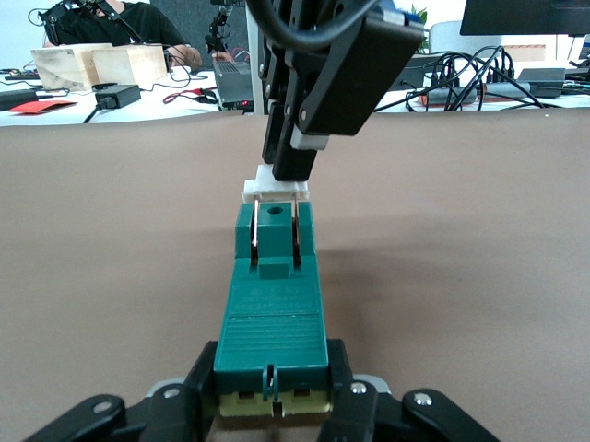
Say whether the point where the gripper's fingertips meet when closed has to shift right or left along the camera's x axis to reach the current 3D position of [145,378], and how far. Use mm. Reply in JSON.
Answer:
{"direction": "left", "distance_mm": 58}

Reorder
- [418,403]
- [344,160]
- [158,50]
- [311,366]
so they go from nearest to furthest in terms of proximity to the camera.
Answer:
[418,403], [311,366], [344,160], [158,50]

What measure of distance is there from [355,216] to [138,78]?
872mm

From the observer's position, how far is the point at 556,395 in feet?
0.475

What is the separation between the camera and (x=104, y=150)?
1.476ft

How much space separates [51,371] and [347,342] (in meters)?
0.137

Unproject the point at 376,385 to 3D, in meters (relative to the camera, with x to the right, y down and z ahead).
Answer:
(0.032, 0.065, 0.144)

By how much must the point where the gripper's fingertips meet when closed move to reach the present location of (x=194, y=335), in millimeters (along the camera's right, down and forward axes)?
(-41, -7, 15)

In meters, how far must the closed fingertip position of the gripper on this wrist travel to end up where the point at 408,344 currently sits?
0.064

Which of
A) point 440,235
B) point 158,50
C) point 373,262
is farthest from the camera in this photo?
point 158,50

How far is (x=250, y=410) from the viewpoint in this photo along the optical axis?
0.443 ft

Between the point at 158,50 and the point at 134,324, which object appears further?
the point at 158,50

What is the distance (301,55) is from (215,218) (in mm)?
157

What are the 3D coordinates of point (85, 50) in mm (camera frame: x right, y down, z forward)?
(-533, -439, 888)

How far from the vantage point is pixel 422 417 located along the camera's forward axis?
0.325ft

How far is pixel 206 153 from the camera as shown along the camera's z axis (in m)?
0.427

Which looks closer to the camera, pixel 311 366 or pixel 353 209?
pixel 311 366

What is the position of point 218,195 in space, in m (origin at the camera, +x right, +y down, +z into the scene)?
(-0.071, -0.026, 0.322)

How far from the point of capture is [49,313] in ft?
0.641

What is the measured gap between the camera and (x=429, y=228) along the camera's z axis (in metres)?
0.262

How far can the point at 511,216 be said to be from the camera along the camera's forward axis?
10.77 inches

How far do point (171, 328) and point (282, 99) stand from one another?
138 mm

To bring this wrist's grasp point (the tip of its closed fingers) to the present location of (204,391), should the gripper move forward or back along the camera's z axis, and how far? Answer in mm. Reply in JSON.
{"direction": "back", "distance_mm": 38}

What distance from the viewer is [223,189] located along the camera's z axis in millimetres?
334

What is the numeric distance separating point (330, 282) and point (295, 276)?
48 mm

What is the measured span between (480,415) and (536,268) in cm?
11.9

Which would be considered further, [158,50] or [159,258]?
[158,50]
